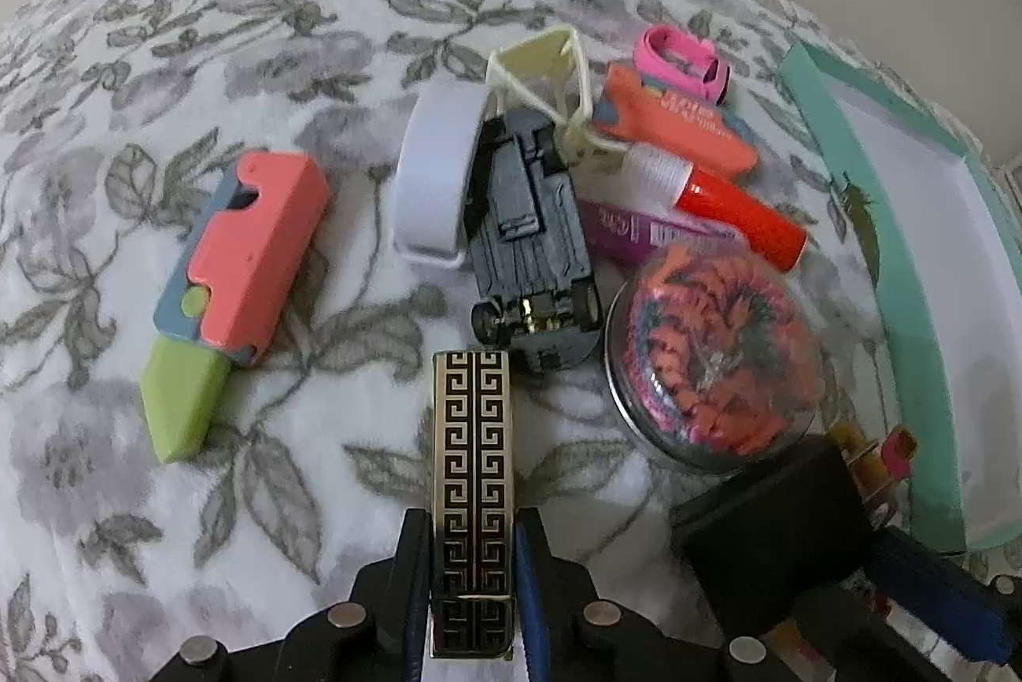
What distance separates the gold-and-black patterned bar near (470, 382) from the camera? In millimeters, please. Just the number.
128
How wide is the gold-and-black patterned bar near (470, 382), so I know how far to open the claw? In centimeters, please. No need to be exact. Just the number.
2
